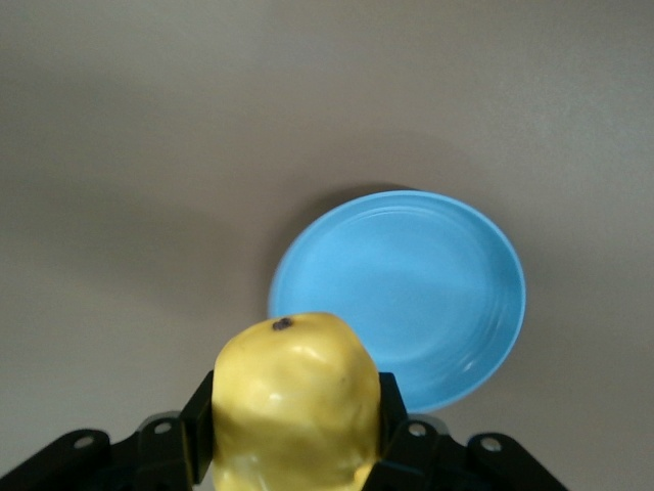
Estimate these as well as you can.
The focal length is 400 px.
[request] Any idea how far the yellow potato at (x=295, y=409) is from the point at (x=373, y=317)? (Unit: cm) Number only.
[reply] 21.1
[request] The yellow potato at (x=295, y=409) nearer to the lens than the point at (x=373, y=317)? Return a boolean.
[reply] True
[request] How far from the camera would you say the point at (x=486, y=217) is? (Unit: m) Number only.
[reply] 0.305
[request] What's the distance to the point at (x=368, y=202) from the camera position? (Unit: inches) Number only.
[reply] 11.3
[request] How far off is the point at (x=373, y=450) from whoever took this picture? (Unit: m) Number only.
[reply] 0.130
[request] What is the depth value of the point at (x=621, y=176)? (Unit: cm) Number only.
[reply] 29.4
